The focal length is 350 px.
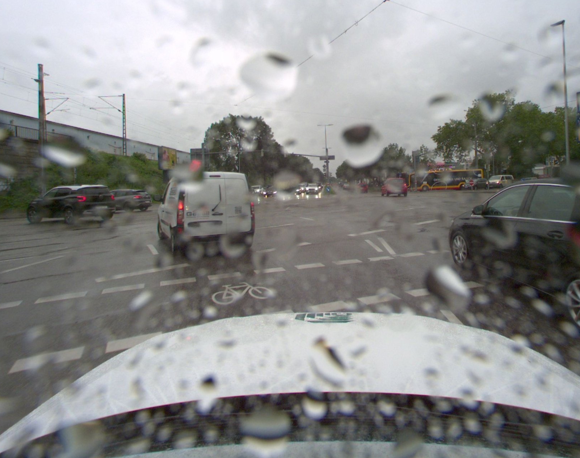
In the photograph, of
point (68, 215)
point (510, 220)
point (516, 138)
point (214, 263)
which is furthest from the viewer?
point (516, 138)

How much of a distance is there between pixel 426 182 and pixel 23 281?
5426 cm

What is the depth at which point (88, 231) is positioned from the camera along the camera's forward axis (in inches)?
512

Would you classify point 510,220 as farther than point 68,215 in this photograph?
No

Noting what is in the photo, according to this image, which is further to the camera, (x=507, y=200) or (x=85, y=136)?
(x=85, y=136)

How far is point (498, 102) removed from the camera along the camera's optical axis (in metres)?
57.7

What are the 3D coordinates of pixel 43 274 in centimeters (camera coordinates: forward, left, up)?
(673, 431, -75)

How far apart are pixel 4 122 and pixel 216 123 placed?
115ft

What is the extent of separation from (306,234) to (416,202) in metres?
11.4

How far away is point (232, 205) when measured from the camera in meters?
7.36

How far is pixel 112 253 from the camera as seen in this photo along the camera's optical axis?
837 cm

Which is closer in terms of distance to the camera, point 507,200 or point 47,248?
point 507,200

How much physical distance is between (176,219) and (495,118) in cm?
6701

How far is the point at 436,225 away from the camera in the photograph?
36.2 ft

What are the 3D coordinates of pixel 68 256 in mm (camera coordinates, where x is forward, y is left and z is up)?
(8461, 4948, -553)

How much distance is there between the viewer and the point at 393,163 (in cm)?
7090

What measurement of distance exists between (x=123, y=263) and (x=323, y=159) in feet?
139

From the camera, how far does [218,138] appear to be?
5687 centimetres

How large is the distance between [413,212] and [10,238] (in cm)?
1458

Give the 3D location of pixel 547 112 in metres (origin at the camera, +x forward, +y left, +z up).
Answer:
(59.34, -48.52, 21.39)

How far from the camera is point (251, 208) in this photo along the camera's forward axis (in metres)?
7.57

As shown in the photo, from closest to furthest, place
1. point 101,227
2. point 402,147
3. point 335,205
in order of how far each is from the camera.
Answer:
point 101,227
point 335,205
point 402,147

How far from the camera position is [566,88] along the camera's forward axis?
1747 centimetres
